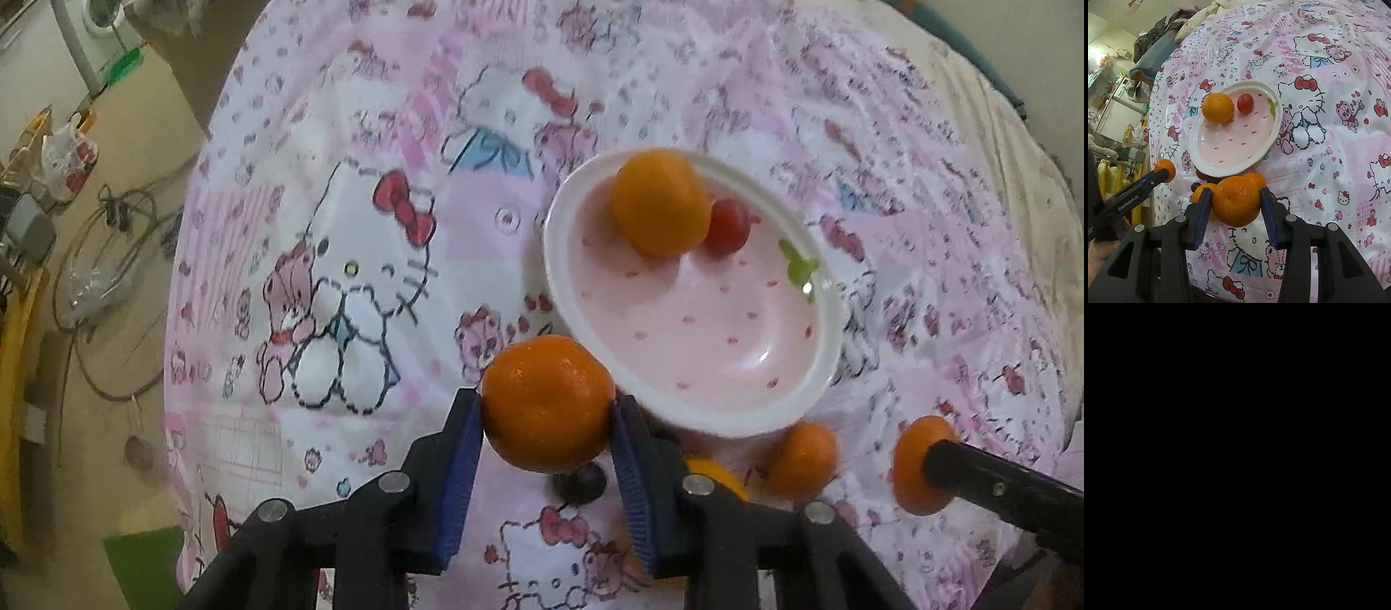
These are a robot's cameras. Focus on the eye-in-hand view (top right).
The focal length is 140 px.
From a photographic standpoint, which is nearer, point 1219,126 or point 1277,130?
point 1277,130

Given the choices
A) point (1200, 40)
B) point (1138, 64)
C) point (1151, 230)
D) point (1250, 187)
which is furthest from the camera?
point (1200, 40)

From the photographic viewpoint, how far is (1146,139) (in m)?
1.69

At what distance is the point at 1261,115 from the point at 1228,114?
0.06m

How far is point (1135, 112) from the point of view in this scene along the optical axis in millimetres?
2111

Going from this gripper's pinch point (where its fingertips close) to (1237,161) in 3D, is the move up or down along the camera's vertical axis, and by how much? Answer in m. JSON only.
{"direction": "up", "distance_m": 0.023}

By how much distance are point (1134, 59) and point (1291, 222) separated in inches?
45.24

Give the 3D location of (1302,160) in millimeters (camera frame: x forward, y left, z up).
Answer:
(179, -84, -12)

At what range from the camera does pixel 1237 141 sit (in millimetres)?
261

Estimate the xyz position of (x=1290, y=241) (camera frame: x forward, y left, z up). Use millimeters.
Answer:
(60, -27, -46)

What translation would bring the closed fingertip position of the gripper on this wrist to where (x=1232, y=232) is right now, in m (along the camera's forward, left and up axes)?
(0.068, 0.007, -0.085)

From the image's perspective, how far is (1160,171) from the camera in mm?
209

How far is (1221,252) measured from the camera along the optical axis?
185 mm

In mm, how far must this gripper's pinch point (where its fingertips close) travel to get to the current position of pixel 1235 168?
87

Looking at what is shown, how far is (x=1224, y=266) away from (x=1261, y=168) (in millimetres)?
166

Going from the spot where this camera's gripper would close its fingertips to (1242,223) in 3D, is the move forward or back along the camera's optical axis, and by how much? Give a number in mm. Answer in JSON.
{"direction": "back", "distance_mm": 24}

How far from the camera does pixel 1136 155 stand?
1.56 meters

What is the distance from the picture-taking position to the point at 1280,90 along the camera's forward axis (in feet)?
0.78

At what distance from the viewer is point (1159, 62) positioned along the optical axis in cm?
46.4

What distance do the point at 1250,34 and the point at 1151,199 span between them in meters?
1.62

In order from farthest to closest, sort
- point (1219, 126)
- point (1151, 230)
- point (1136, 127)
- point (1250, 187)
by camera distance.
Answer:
point (1136, 127)
point (1219, 126)
point (1250, 187)
point (1151, 230)

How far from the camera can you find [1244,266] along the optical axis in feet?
0.50

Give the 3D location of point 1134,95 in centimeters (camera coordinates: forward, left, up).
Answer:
(70.1, 68.1, 37.6)

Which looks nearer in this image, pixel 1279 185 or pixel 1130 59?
pixel 1279 185

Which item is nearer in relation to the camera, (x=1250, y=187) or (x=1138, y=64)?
(x=1250, y=187)

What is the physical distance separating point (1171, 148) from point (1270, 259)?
1.049 ft

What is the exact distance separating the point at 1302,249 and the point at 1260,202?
0.06m
